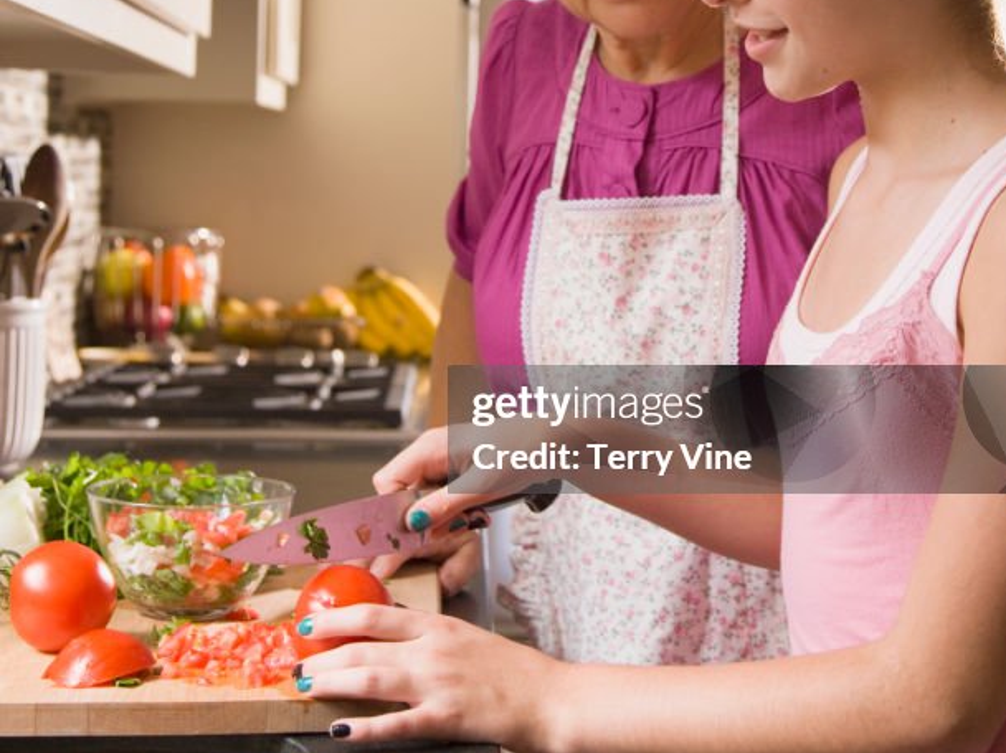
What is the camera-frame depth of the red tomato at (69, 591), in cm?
100.4
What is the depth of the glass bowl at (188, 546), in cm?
108.7
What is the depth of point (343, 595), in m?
0.998
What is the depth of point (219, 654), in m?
0.963
